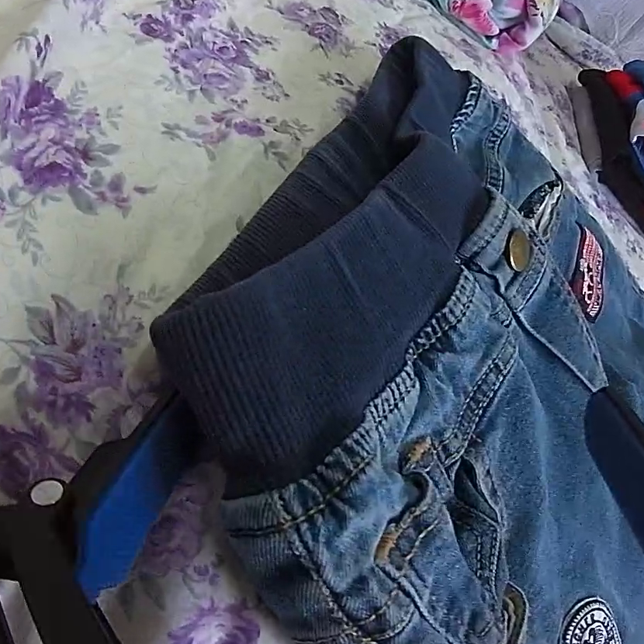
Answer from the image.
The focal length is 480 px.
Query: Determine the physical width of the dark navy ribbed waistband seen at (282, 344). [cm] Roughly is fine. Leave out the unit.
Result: 6
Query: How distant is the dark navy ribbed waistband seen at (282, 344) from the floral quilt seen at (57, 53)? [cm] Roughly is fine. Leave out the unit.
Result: 12
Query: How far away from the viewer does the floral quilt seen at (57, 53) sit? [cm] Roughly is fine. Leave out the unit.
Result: 11
